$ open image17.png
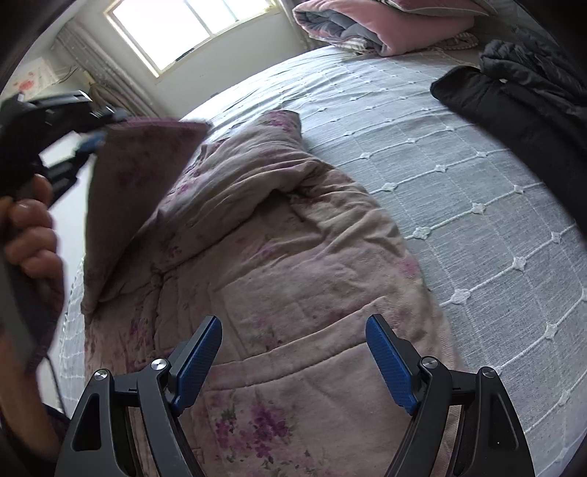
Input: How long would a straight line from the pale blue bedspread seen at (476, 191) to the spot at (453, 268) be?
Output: They're about 101 millimetres apart.
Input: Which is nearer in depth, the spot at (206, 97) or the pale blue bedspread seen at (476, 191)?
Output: Pretty sure it's the pale blue bedspread seen at (476, 191).
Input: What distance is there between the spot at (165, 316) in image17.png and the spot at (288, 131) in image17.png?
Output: Roughly 286 millimetres in a straight line.
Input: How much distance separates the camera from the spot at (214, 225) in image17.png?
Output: The camera is 243 millimetres from the spot at (214, 225) in image17.png.
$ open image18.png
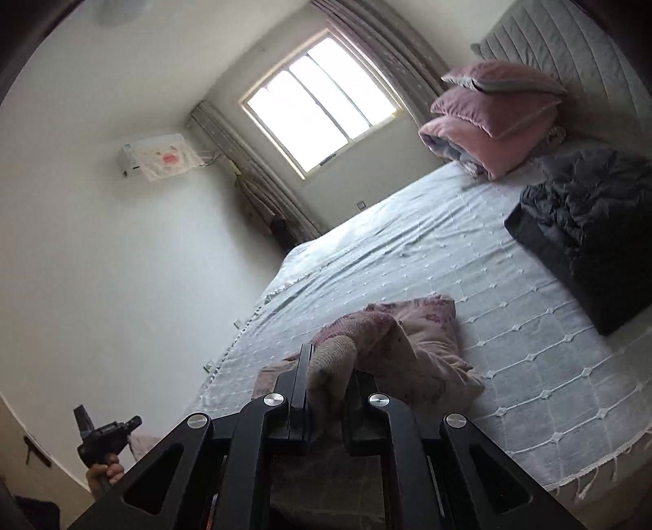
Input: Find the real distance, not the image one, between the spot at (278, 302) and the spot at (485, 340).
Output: Around 1078 millimetres.
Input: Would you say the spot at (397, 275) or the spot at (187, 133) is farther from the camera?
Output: The spot at (187, 133) is the farther one.
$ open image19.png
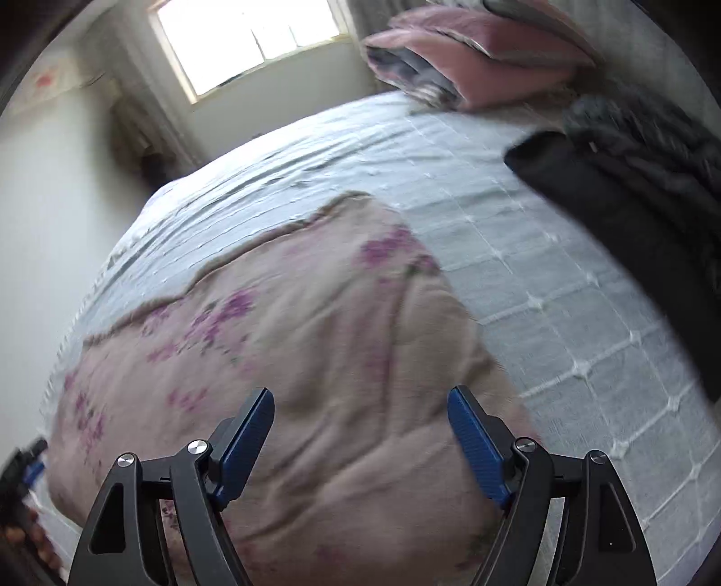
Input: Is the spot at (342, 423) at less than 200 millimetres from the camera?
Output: yes
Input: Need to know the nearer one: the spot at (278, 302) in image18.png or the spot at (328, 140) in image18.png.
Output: The spot at (278, 302) in image18.png is closer to the camera.
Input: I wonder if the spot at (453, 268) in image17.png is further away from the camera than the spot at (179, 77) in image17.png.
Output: no
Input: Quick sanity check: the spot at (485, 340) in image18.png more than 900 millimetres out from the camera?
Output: no
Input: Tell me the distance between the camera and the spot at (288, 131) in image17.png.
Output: Maybe 272 millimetres.
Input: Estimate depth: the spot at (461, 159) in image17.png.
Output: It's 203 millimetres away.
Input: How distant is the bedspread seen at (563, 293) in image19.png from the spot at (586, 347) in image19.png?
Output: About 49 millimetres.
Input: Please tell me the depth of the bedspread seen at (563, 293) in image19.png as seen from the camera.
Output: Around 174 millimetres.
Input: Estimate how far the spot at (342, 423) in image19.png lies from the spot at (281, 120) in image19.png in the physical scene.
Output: Best guess: 2418 millimetres.
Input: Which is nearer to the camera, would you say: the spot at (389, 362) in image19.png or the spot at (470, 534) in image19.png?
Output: The spot at (470, 534) in image19.png is nearer the lens.
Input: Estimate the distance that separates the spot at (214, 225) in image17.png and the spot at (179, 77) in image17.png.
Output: Around 2367 millimetres.
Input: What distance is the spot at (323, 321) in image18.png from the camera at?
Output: Roughly 859 millimetres from the viewpoint.
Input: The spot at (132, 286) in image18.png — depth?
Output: Close to 1380 millimetres.
